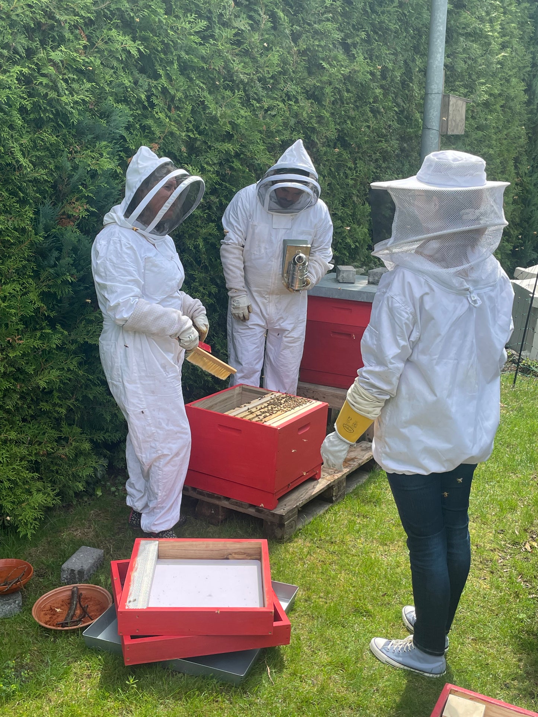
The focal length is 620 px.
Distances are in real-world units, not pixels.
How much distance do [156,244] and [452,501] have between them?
194 cm

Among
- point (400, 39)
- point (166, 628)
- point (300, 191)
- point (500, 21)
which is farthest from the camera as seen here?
point (500, 21)

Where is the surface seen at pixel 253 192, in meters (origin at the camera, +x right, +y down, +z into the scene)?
(-0.11, -1.19, 4.45)

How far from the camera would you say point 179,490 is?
11.5ft

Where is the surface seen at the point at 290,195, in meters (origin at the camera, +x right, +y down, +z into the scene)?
(0.15, -1.12, 4.26)

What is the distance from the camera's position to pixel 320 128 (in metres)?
5.94

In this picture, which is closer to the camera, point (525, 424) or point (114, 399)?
point (114, 399)

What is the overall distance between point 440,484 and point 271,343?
2.60m

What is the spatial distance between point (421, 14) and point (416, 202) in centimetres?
650

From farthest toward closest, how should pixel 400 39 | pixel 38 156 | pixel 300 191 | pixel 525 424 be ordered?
pixel 400 39 > pixel 525 424 > pixel 300 191 > pixel 38 156

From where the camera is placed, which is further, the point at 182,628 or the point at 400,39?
the point at 400,39

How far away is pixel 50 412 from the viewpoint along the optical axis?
362 centimetres

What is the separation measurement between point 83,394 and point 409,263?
2359mm

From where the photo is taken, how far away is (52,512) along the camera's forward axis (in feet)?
12.3

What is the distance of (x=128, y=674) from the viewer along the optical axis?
2539mm

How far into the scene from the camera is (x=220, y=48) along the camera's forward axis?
450 cm

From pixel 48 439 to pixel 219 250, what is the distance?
1.95 meters

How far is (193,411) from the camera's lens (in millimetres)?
3643

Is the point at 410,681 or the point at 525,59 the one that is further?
the point at 525,59

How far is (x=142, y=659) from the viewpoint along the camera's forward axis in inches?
97.7

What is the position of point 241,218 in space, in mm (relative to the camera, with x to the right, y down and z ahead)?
(-196, -1005, 4465)

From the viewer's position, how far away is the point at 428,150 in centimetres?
574

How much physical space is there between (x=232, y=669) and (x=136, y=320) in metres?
1.63
